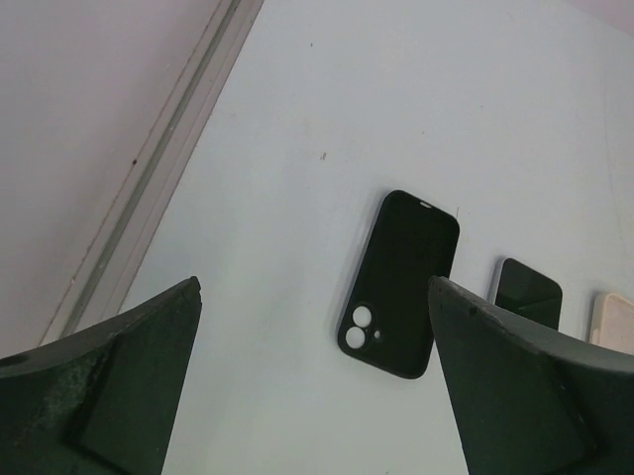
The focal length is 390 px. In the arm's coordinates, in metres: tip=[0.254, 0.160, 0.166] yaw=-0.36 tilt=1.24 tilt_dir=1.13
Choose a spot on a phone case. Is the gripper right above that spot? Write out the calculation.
Phone case: pixel (612, 314)
Where the gripper would land: (272, 332)
Gap right in the picture ≈ 0.335 m
Gap up in the picture ≈ 0.026 m
Picture right, in the arm's axes = (cos(yaw), sin(yaw)) = (cos(-0.36), sin(-0.36)) = (0.936, -0.352)
Picture up, in the arm's axes = (-sin(yaw), cos(yaw)) = (0.352, 0.936)
Move = gap right × picture right + gap up × picture up = 0.335 × (0.936, -0.352) + 0.026 × (0.352, 0.936) = (0.323, -0.094) m
Goal = tip + move = (0.254, 0.160) + (0.323, -0.094) = (0.577, 0.066) m
Distance to move = √(0.323² + (-0.094)²) = 0.336 m
Lined up (within 0.02 m)? 0.336 ≥ 0.02, so no
